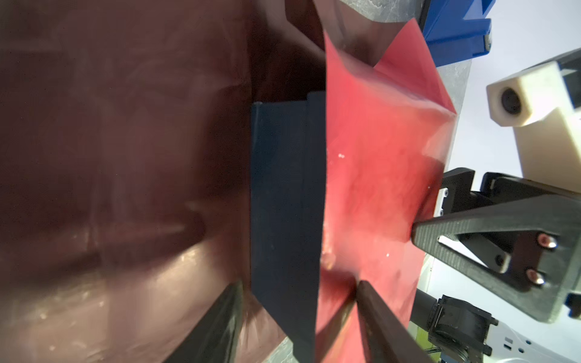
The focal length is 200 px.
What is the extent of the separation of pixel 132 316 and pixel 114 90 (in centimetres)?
10.1

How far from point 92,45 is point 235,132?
0.206 feet

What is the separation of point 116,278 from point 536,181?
0.275 m

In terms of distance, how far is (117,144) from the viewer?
0.280ft

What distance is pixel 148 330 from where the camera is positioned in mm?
109

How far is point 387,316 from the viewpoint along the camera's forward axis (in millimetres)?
71

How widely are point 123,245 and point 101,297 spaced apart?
23 mm

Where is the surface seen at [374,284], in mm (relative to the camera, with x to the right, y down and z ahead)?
(43, 53, 110)

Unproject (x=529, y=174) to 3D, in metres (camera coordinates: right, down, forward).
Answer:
(0.183, -0.003, 0.158)

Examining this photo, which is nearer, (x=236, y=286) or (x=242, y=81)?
(x=236, y=286)

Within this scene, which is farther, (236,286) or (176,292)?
(176,292)

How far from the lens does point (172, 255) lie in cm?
11.0

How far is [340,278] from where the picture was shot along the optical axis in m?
0.087

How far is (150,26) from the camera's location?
8.5 cm

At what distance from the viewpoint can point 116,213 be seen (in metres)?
0.090

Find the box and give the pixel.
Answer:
[285, 204]

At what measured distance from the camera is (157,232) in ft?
0.337

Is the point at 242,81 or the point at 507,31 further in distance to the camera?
the point at 507,31
